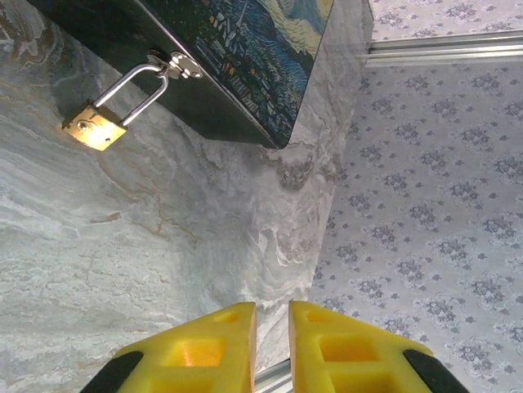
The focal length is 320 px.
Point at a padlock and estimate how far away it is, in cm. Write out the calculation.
Position in the image: (95, 127)
Edges: (106, 90), (133, 118)
Size in pixels = √((133 − 106)² + (118 − 90)²) = 39 px
Physical size ≈ 2.4 cm
Distance = focal length × physical size / size in pixels = 320 × 2.4 / 39 = 19.7 cm
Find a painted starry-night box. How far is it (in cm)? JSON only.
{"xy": [253, 47], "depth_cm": 21.9}
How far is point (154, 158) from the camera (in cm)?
26.9
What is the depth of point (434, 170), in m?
0.656
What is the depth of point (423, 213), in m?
0.647
